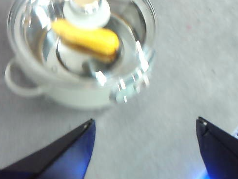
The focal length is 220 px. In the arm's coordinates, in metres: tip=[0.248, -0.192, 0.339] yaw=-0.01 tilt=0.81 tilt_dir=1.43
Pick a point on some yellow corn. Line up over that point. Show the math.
Yellow corn: pixel (87, 39)
Spot straight below the gripper: (123, 167)
Gap right in the image ~ -0.080 m
Gap up in the image ~ 0.220 m
Image right, in the arm's axes = (cos(yaw), sin(yaw)) = (cos(-0.01), sin(-0.01)) = (1.000, -0.010)
Image up, in the arm's axes = (-sin(yaw), cos(yaw)) = (0.010, 1.000)
Move = gap right * image right + gap up * image up = -0.080 * (1.000, -0.010) + 0.220 * (0.010, 1.000) = (-0.078, 0.221) m
Goal = tip + move = (0.248, -0.192) + (-0.078, 0.221) = (0.170, 0.029) m
Distance to move = sqrt((-0.078)**2 + 0.221**2) = 0.234 m
Already lined up (within 0.02 m)? 0.234 >= 0.02, so no
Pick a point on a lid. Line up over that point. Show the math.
Lid: pixel (84, 4)
Spot straight below the gripper: (123, 167)
Gap right in the image ~ -0.072 m
Gap up in the image ~ 0.203 m
Image right, in the arm's axes = (cos(yaw), sin(yaw)) = (cos(-0.01), sin(-0.01)) = (1.000, -0.010)
Image up, in the arm's axes = (-sin(yaw), cos(yaw)) = (0.010, 1.000)
Move = gap right * image right + gap up * image up = -0.072 * (1.000, -0.010) + 0.203 * (0.010, 1.000) = (-0.070, 0.204) m
Goal = tip + move = (0.248, -0.192) + (-0.070, 0.204) = (0.178, 0.012) m
Distance to move = sqrt((-0.070)**2 + 0.204**2) = 0.216 m
Already lined up (within 0.02 m)? 0.216 >= 0.02, so no
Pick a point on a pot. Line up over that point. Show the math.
Pot: pixel (79, 95)
Spot straight below the gripper: (123, 167)
Gap right in the image ~ -0.081 m
Gap up in the image ~ 0.101 m
Image right, in the arm's axes = (cos(yaw), sin(yaw)) = (cos(-0.01), sin(-0.01)) = (1.000, -0.010)
Image up, in the arm's axes = (-sin(yaw), cos(yaw)) = (0.010, 1.000)
Move = gap right * image right + gap up * image up = -0.081 * (1.000, -0.010) + 0.101 * (0.010, 1.000) = (-0.080, 0.102) m
Goal = tip + move = (0.248, -0.192) + (-0.080, 0.102) = (0.168, -0.090) m
Distance to move = sqrt((-0.080)**2 + 0.102**2) = 0.130 m
Already lined up (within 0.02 m)? 0.130 >= 0.02, so no
